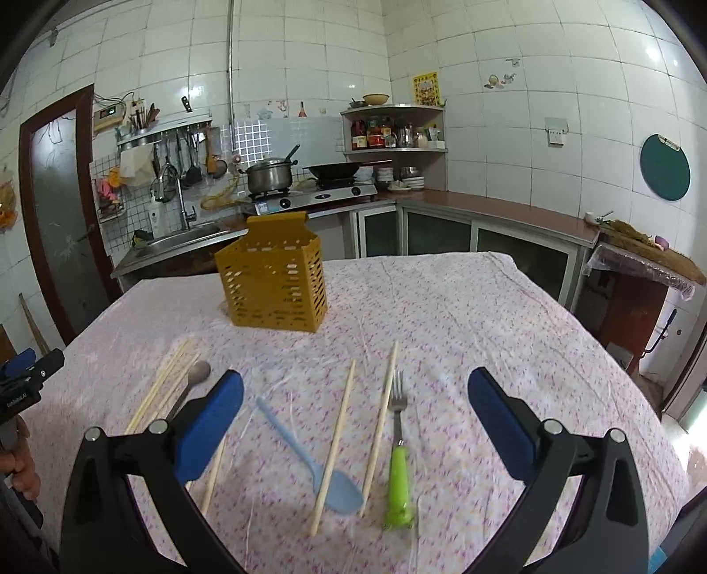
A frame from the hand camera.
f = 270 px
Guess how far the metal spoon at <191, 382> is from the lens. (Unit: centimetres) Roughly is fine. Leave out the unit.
31
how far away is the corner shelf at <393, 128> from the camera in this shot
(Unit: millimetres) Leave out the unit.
1795
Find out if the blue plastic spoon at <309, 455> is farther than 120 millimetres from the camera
yes
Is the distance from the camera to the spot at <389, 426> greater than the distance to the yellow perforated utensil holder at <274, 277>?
no
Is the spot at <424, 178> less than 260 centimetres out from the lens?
yes
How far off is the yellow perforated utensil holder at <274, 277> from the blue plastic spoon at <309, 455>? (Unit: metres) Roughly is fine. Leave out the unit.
0.25
